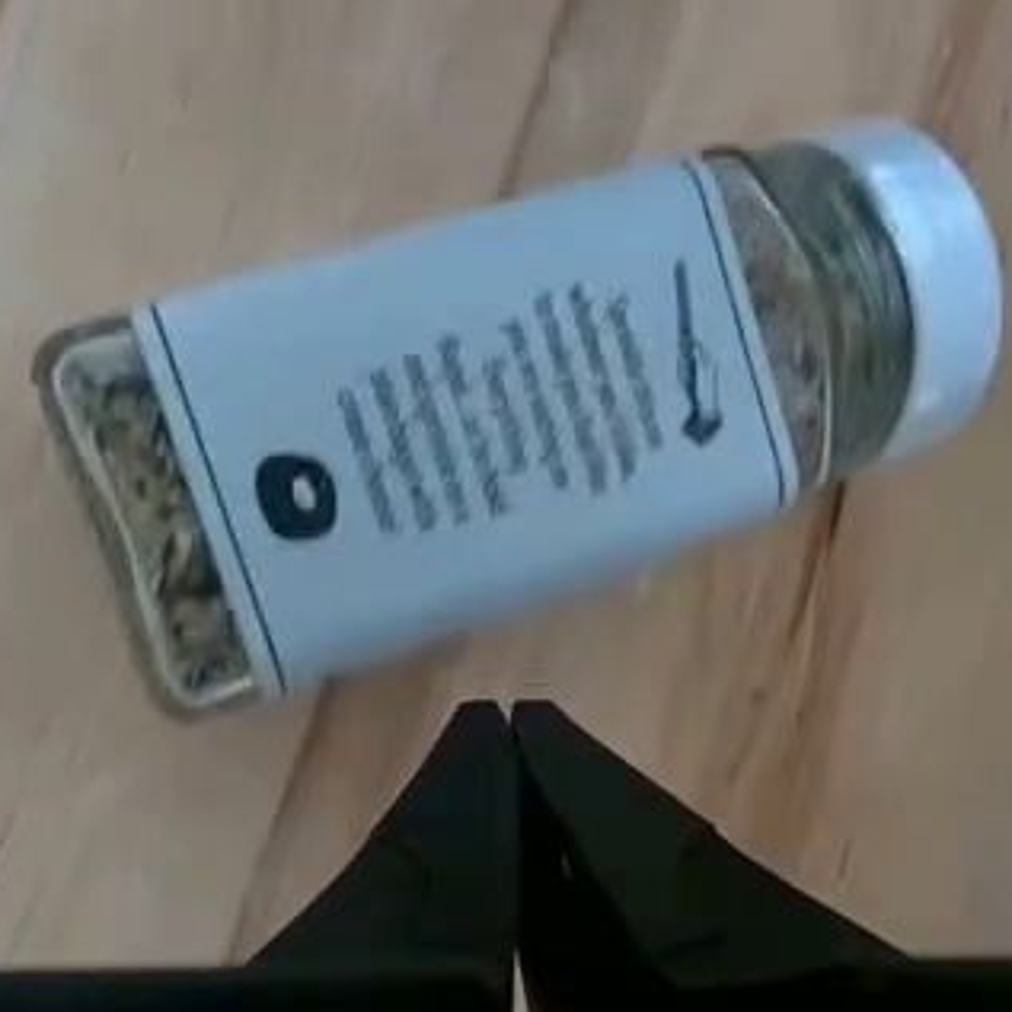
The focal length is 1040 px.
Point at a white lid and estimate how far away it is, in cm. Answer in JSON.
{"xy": [921, 189], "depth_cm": 12.0}
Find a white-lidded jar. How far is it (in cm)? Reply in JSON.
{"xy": [438, 422], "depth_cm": 10.7}
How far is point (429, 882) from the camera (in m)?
0.067
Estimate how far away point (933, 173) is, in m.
0.122
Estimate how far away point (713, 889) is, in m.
0.066
